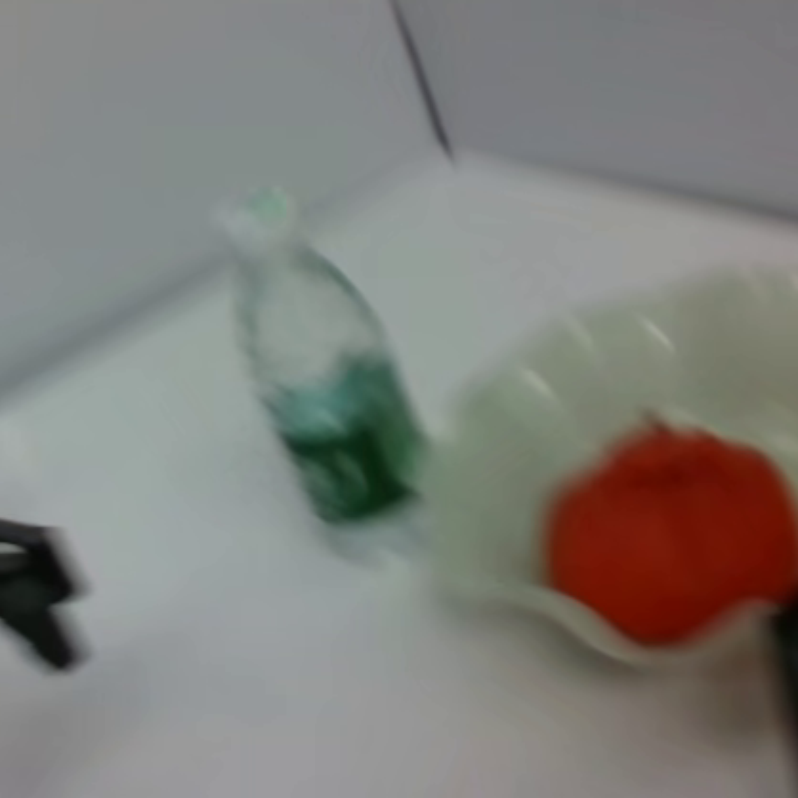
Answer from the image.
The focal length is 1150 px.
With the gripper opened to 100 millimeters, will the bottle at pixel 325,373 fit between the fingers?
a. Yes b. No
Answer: a. Yes
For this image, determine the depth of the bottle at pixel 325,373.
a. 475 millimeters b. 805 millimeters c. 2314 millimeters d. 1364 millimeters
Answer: a. 475 millimeters
